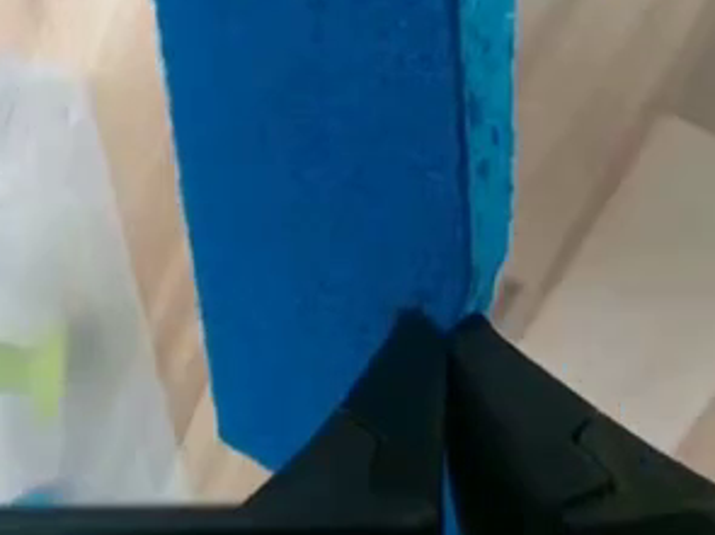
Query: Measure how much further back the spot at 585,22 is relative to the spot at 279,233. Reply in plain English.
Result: Measured from the camera, the spot at 585,22 sits behind the spot at 279,233 by 2.0 in.
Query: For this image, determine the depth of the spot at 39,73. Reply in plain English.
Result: In camera coordinates, the spot at 39,73 has a depth of 9.1 in.
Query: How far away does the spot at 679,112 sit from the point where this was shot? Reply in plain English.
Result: Measured from the camera, the spot at 679,112 is 6.6 in away.
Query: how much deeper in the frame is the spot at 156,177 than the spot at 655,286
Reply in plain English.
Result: How much farther the spot at 156,177 is than the spot at 655,286 from the camera: 1.7 in.
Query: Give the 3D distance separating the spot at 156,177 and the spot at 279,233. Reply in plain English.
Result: Straight-line distance, the spot at 156,177 to the spot at 279,233: 4.5 in.
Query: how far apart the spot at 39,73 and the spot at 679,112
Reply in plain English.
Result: The Euclidean distance from the spot at 39,73 to the spot at 679,112 measures 7.0 in.
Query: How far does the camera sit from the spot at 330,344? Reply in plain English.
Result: The z-distance from the camera to the spot at 330,344 is 4.7 in.
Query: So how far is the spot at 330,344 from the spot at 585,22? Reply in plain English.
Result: Measured in 3D, the distance from the spot at 330,344 to the spot at 585,22 is 4.0 in.
